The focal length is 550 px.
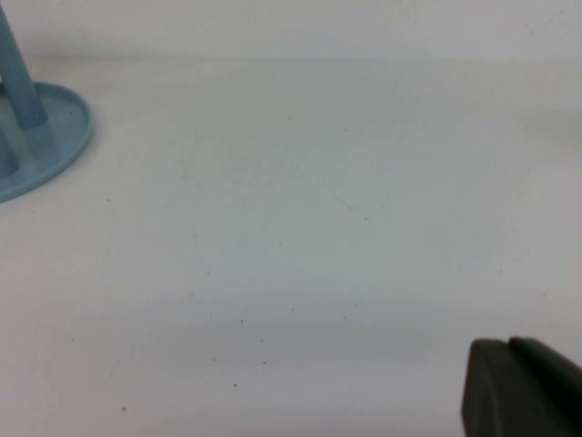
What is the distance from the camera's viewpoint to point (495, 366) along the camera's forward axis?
0.10 metres

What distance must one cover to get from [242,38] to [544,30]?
0.912ft

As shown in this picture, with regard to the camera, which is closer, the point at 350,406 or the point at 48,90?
the point at 350,406

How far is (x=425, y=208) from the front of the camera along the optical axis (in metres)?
0.36

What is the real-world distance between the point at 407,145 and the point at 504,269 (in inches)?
5.19

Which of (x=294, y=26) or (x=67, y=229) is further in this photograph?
(x=294, y=26)

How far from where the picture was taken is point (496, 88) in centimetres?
47.8

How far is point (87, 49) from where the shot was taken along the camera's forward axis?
1.762 feet

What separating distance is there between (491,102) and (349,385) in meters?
0.30

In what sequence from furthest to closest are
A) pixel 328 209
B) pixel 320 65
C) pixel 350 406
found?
pixel 320 65, pixel 328 209, pixel 350 406

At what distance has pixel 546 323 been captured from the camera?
0.29 m

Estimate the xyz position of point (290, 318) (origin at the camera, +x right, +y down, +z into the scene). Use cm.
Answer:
(0.4, 5.1, 29.7)

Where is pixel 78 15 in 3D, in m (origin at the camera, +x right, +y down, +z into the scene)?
(-0.192, -0.197, 0.520)

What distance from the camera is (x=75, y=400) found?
264 millimetres

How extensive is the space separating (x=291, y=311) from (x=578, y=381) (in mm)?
213

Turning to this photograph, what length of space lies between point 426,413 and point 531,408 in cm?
18.3

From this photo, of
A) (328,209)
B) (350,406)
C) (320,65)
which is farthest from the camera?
(320,65)

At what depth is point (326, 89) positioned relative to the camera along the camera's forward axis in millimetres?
478

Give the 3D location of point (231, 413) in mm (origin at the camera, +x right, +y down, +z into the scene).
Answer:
(-24, 88, 257)

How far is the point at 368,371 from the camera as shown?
0.896ft

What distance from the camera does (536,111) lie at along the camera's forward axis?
45.0cm

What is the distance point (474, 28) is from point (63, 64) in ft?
1.25

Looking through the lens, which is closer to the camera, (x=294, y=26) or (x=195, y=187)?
(x=195, y=187)
